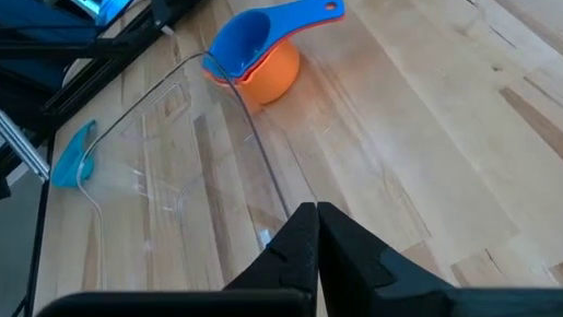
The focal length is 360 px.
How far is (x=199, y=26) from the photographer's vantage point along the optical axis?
0.515 meters

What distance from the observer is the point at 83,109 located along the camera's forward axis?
626 millimetres

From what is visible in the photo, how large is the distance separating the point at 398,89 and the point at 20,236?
61.0 centimetres

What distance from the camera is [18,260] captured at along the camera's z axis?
0.541m

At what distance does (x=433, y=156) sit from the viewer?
25.7 cm

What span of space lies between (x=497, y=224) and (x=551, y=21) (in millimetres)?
152

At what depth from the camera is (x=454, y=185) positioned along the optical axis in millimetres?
241

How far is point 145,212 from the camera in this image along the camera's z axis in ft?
1.370

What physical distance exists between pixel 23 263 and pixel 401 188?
557 mm

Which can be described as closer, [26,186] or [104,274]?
[104,274]

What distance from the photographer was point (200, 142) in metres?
0.411

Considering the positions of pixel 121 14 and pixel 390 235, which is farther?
pixel 121 14

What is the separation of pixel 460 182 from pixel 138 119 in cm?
43.0

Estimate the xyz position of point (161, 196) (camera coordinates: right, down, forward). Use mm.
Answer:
(-139, 43, 412)

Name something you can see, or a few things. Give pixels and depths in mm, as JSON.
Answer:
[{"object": "orange cup", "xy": [270, 74], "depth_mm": 334}]

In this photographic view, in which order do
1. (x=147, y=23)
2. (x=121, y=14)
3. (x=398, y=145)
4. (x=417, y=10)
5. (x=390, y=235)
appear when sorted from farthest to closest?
(x=121, y=14)
(x=147, y=23)
(x=417, y=10)
(x=398, y=145)
(x=390, y=235)

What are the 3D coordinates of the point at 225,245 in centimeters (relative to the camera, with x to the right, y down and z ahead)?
(-5.2, 8.1, 33.2)

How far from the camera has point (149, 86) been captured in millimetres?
528
